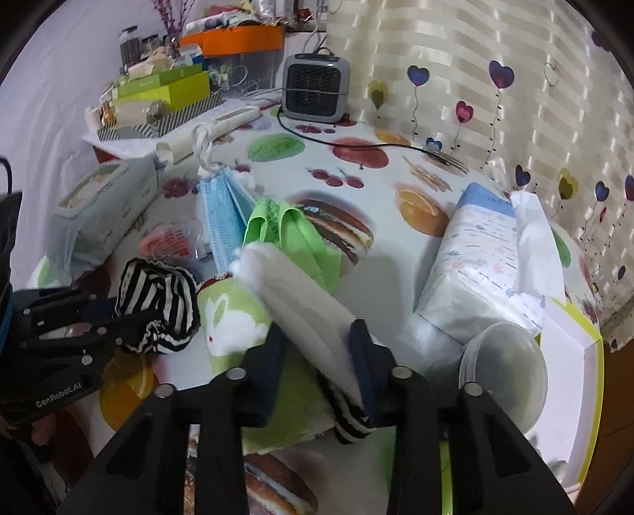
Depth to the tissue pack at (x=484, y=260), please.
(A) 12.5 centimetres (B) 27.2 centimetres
(A)
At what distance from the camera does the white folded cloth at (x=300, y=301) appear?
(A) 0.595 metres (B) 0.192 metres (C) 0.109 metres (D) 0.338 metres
(C)
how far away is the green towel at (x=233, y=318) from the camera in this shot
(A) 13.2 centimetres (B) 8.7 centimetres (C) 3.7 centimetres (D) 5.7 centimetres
(A)
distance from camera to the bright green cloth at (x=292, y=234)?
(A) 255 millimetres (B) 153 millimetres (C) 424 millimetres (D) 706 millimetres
(B)
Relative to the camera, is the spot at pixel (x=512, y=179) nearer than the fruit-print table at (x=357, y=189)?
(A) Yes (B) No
(B)
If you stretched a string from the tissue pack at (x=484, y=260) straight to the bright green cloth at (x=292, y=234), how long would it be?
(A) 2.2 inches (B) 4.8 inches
(B)
